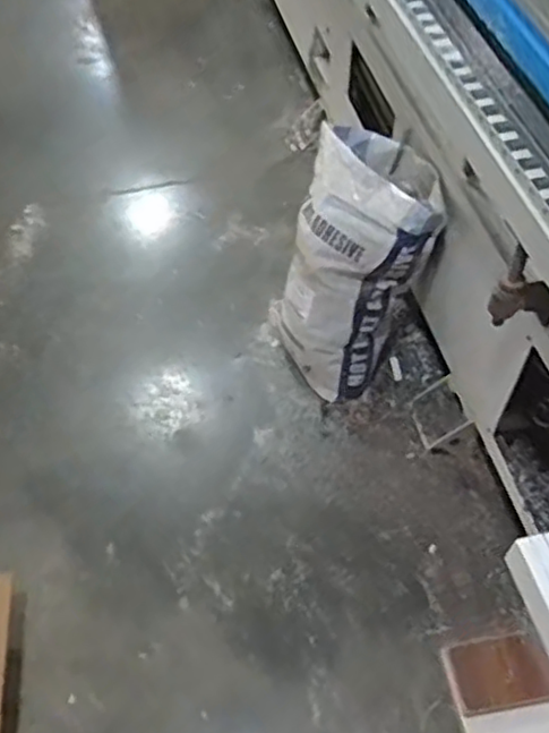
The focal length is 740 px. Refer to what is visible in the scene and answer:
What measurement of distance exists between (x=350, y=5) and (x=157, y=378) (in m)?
1.145

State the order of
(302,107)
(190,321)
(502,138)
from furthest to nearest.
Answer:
(302,107) → (190,321) → (502,138)

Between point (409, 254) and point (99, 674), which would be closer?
point (99, 674)

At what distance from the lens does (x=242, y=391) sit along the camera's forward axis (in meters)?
1.963

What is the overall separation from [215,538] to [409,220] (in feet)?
2.729

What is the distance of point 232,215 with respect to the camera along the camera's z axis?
2.352 m

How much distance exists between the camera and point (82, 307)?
6.818 ft

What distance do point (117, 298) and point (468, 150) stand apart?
3.697ft

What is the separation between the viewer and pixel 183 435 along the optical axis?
74.19 inches

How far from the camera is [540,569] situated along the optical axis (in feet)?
2.627

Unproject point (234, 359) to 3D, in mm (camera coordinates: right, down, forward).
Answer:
(-110, -18, 2031)

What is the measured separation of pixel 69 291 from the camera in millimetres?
2110

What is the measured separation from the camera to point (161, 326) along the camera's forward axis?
2.062m

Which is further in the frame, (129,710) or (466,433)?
(466,433)

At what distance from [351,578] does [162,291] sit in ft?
3.212

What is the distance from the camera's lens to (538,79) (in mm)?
1234

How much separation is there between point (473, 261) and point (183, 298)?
2.829 ft

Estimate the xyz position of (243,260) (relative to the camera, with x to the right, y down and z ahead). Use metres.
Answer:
(-0.093, -0.316, 2.218)

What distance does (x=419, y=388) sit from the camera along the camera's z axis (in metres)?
1.914

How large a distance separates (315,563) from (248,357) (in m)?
0.610

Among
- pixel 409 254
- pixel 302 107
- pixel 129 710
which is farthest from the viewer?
pixel 302 107

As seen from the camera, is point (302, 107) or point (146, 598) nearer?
point (146, 598)

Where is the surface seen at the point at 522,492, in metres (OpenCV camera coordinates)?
(0.528, 0.269, 1.601)
